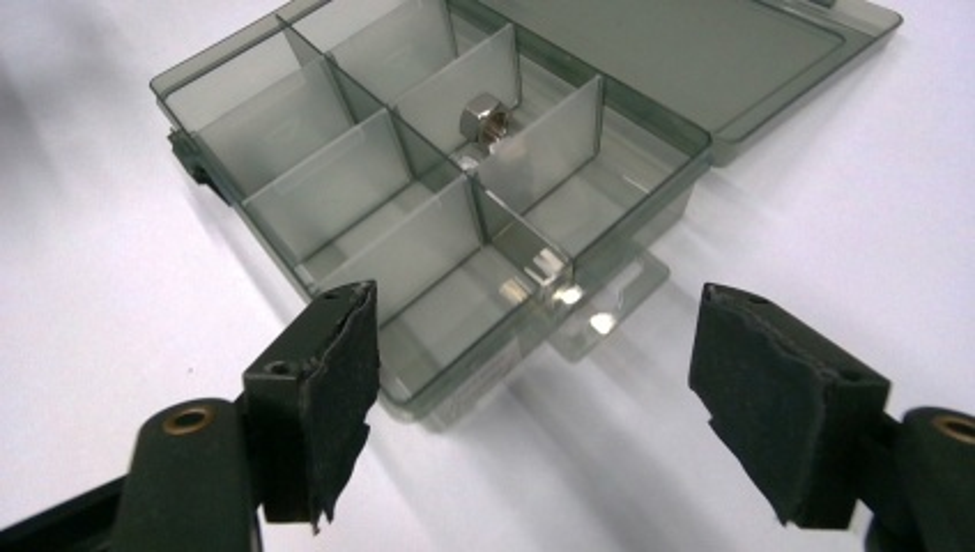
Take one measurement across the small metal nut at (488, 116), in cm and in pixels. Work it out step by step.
Real size ≈ 2.1 cm
Edge pixels: (467, 138), (501, 104)
Apparent size = √((501 - 467)² + (138 - 104)²) = 48 px
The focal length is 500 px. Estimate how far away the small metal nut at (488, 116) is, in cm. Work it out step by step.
Distance from the camera = focal length × real size / apparent size = 500 × 2.1 / 48 = 21.9 cm
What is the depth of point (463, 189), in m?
0.169
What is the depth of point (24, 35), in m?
0.349
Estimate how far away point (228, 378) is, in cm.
19.0
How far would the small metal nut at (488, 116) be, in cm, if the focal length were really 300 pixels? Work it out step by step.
Distance from the camera = focal length × real size / apparent size = 300 × 2.1 / 48 = 13.1 cm
